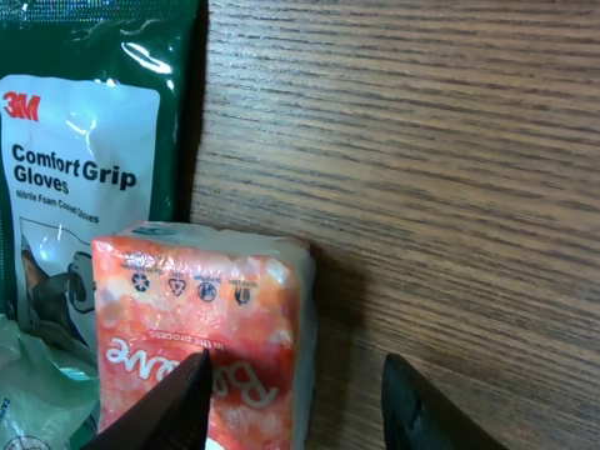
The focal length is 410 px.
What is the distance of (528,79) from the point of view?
0.088 m

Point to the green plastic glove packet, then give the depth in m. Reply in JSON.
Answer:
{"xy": [51, 164], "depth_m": 0.125}

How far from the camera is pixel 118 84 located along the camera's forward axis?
117mm

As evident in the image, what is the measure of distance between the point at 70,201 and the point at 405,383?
0.110 meters

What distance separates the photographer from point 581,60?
0.274 feet

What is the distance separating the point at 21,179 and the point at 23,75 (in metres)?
0.033

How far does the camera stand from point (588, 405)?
0.093m

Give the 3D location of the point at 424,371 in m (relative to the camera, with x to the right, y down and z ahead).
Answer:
(0.033, 0.039, 0.106)

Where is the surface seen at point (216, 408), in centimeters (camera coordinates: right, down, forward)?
(-2.0, 4.5, 9.8)

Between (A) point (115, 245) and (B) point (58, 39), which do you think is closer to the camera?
(A) point (115, 245)

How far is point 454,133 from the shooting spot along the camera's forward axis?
9.5 cm

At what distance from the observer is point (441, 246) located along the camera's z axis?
0.100 m

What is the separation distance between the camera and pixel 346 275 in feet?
0.361

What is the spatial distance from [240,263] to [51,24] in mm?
107

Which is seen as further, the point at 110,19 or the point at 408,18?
the point at 110,19

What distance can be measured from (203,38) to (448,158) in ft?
0.248

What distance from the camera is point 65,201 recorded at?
4.97 inches
